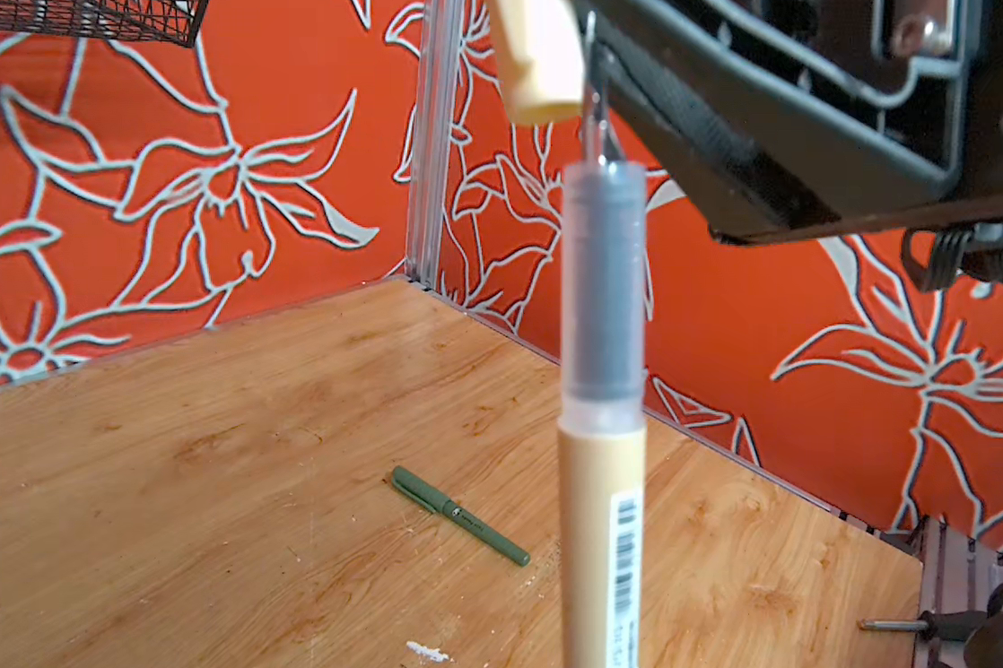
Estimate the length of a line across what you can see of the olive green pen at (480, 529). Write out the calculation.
Actual span: about 13.7 cm
Edges: (392, 473), (530, 561)
Span in the image = sqrt((530 - 392)^2 + (561 - 473)^2) = 164 px
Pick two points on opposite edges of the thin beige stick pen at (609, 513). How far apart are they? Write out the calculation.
Actual span: about 1.0 cm
Edges: (560, 513), (641, 513)
Span in the image = 641 - 560 = 81 px
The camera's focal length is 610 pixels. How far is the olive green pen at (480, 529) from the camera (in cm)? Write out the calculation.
Distance = focal length * actual span / span in the image = 610 * 13.7 / 164 = 51.0 cm
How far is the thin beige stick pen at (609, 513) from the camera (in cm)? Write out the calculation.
Distance = focal length * actual span / span in the image = 610 * 1.0 / 81 = 7.5 cm
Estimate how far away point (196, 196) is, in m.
0.593
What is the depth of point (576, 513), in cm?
7.5
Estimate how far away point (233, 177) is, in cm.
61.8
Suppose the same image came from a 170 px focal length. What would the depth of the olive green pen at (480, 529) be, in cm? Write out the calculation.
Distance = focal length * actual span / span in the image = 170 * 13.7 / 164 = 14.2 cm
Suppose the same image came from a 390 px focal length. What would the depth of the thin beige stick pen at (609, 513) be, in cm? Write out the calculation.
Distance = focal length * actual span / span in the image = 390 * 1.0 / 81 = 4.8 cm
